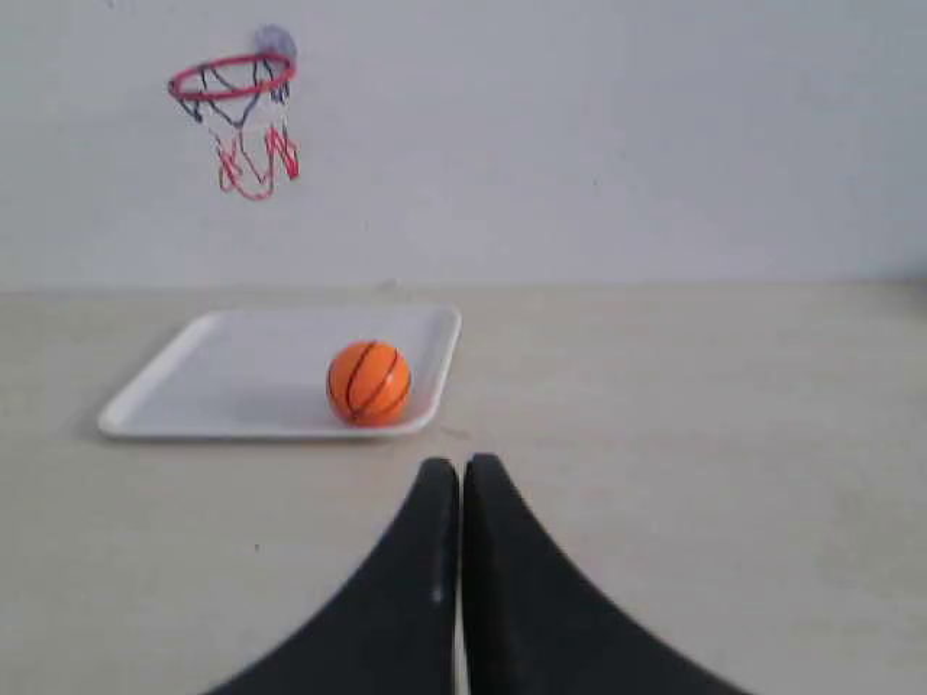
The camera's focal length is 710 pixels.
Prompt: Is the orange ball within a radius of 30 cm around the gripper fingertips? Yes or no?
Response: No

